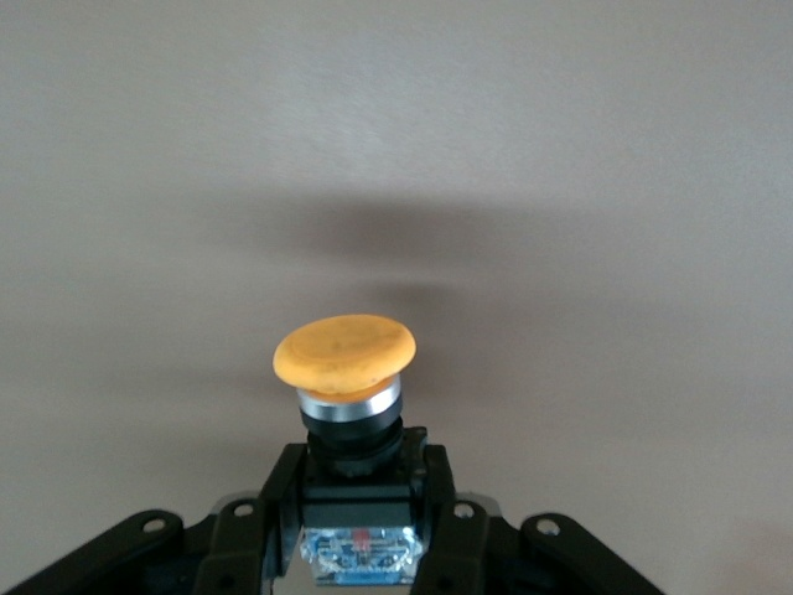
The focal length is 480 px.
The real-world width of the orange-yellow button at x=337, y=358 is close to 3.7 centimeters.
